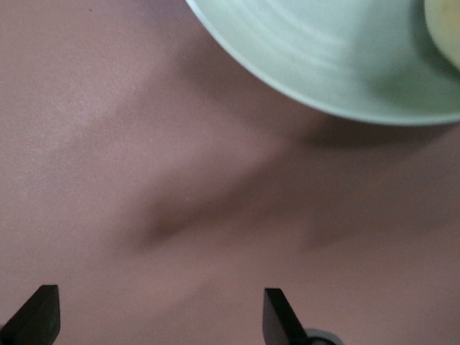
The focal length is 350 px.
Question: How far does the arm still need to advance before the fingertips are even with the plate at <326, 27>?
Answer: 0.013 meters ahead.

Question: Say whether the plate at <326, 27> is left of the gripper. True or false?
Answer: False

